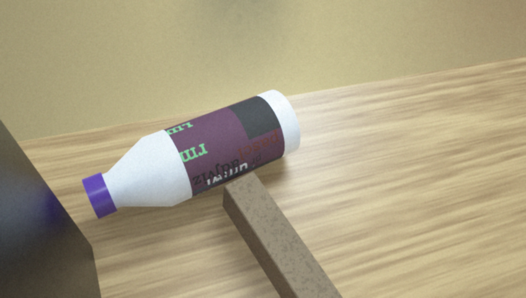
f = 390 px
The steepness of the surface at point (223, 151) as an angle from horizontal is 38 degrees.
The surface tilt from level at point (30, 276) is 90 degrees.
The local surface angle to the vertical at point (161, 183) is 38 degrees.
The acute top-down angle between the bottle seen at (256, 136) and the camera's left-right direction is 30 degrees.
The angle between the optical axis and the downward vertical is 34 degrees.
